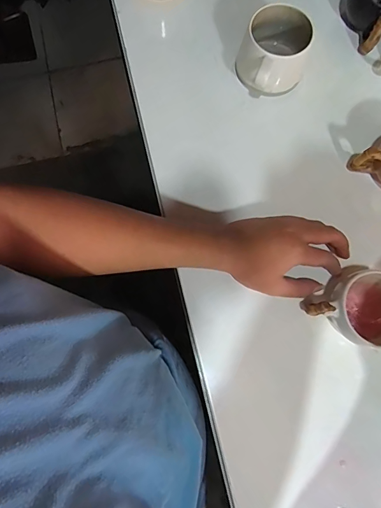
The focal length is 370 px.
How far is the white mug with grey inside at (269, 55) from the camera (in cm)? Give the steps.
Endpoints: (290, 5), (261, 94)
Actual size ≈ 12.2 cm
Size in the image = √((290 - 261)² + (94 - 5)²) = 94 px
Distance = focal length · actual size / size in the image = 370 · 12.2 / 94 = 48.0 cm
